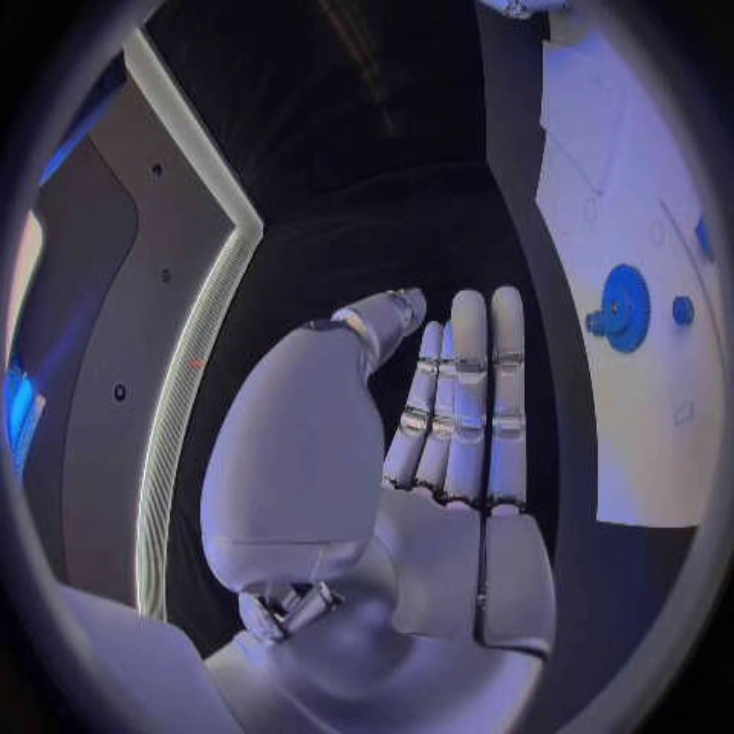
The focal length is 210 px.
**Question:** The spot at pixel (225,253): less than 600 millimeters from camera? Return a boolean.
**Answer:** false

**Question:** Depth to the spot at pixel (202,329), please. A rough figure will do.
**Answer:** 1145 millimeters

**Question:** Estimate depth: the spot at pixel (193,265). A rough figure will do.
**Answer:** 1066 millimeters

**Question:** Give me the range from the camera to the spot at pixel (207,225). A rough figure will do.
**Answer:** 1083 millimeters

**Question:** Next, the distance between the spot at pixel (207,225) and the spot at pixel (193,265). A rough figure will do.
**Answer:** 255 millimeters

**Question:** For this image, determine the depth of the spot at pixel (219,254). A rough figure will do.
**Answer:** 1182 millimeters

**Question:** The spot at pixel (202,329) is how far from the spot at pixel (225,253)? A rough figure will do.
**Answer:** 460 millimeters

